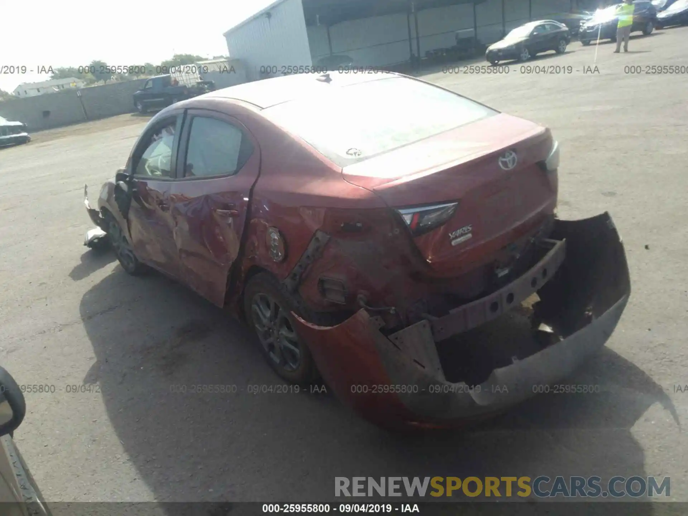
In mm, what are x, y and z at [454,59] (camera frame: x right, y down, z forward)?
(6620, -11916, 33031)

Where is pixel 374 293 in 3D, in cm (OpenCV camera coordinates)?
(15, 17, 265)

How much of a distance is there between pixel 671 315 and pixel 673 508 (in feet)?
5.41

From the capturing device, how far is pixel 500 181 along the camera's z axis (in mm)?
2855

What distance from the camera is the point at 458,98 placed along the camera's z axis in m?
3.90

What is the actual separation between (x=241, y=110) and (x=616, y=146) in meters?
6.00

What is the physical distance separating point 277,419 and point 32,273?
4575 mm

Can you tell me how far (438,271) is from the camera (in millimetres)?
2682

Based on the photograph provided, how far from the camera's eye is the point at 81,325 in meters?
4.95

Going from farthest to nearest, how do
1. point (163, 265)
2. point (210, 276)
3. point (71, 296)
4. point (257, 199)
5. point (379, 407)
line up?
point (71, 296)
point (163, 265)
point (210, 276)
point (257, 199)
point (379, 407)

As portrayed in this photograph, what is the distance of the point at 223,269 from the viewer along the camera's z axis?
11.9 feet

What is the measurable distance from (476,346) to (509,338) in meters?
0.24

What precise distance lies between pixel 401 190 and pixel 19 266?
19.6 ft

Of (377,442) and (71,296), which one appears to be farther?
(71,296)

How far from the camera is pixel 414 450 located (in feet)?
9.52

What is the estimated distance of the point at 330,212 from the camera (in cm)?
269

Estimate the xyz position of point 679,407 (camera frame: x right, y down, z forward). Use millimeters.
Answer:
(1768, 787, 2900)

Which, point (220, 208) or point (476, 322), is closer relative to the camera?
point (476, 322)

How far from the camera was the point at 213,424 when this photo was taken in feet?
11.0

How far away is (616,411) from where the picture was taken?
292 centimetres

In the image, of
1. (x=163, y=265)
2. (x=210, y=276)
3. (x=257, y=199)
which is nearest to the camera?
(x=257, y=199)

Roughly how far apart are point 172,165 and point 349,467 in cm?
254

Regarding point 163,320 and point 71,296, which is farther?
point 71,296
